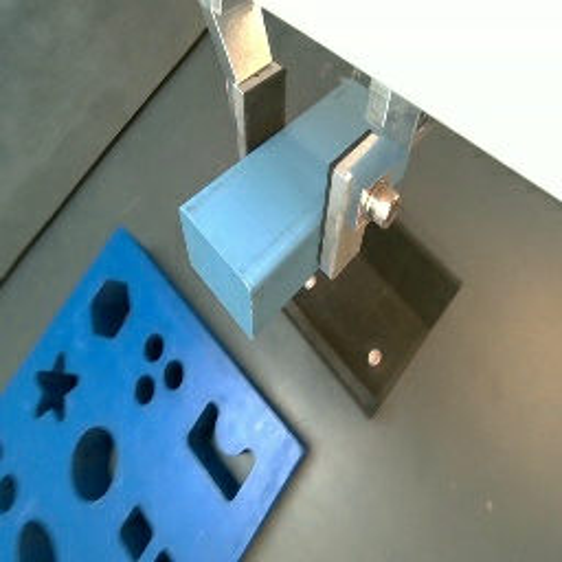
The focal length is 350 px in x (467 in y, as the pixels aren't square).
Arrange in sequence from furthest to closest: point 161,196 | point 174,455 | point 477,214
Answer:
1. point 161,196
2. point 477,214
3. point 174,455

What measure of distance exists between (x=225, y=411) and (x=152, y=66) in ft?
1.064

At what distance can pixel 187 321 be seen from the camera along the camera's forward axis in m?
0.287

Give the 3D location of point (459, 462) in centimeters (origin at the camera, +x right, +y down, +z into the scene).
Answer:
(14.5, 10.5, 26.6)

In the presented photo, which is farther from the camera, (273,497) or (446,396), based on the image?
(446,396)

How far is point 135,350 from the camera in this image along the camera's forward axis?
29.1cm

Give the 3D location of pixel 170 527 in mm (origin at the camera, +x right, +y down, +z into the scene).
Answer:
(-77, 135, 251)

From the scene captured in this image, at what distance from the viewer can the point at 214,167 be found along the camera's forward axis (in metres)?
0.379

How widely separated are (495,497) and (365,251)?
0.174 metres

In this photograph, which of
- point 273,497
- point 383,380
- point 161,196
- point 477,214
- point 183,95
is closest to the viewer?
point 273,497

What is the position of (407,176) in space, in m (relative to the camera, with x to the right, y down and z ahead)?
(0.128, -0.077, 0.331)

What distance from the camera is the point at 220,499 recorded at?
24.9cm

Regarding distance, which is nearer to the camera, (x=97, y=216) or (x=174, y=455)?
(x=174, y=455)

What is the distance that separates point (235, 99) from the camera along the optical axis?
0.138m

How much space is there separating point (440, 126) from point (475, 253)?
104 millimetres

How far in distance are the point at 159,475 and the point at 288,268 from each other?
20.1 cm

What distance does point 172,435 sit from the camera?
0.267 metres

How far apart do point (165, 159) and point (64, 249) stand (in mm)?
141

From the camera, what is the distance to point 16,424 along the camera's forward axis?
0.976 feet

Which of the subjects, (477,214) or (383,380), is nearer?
(383,380)

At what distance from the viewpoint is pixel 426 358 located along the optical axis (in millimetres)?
289

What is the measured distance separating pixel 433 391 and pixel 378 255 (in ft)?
0.316

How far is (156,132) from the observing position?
408mm
